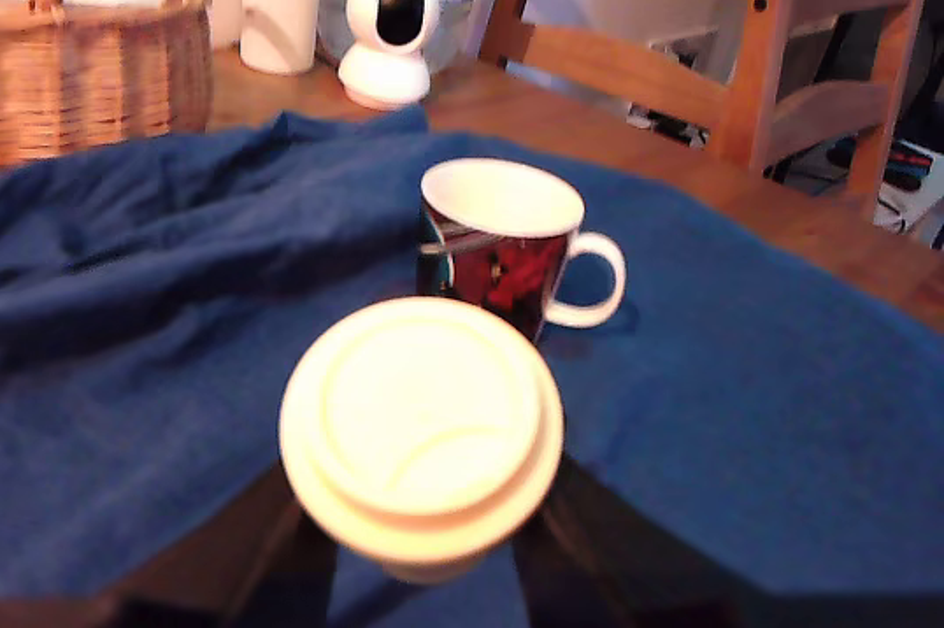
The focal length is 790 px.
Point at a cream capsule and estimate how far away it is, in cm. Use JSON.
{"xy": [420, 432], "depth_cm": 9.5}
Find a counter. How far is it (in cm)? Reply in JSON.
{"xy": [804, 220], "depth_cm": 60.8}
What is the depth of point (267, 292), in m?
0.397
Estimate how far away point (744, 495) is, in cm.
33.6
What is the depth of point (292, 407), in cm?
9.8
